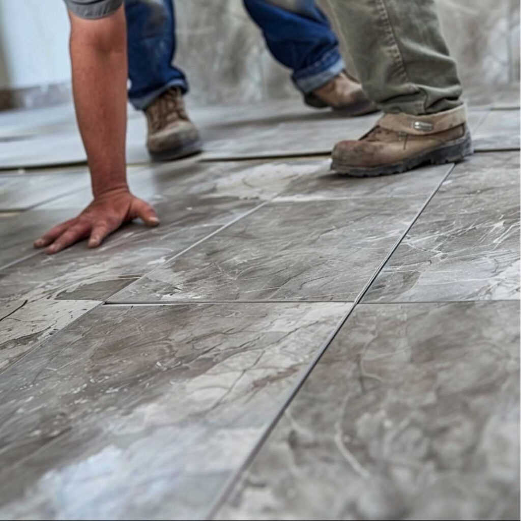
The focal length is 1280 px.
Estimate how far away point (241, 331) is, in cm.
176.0
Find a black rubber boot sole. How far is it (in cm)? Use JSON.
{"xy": [413, 162], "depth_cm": 257.8}
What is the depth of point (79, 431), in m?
1.586
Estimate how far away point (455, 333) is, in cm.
167.2
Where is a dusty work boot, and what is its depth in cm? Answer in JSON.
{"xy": [405, 144], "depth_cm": 257.8}
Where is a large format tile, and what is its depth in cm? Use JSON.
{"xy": [285, 255], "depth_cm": 204.0}
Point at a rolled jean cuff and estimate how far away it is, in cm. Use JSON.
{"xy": [156, 93], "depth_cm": 339.4}
